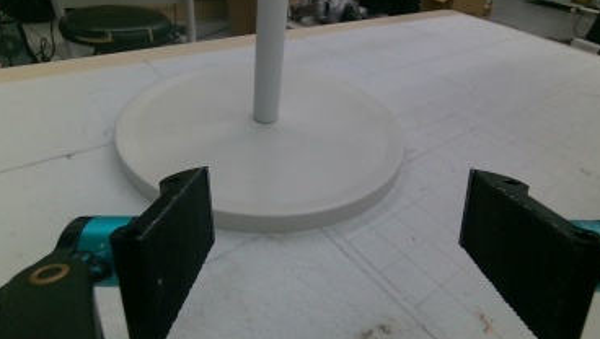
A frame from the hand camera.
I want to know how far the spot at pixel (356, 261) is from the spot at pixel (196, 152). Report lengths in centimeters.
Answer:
About 12.1 cm
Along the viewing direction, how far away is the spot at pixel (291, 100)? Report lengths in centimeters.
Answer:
About 30.1 cm
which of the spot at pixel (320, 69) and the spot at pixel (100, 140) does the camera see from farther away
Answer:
The spot at pixel (320, 69)
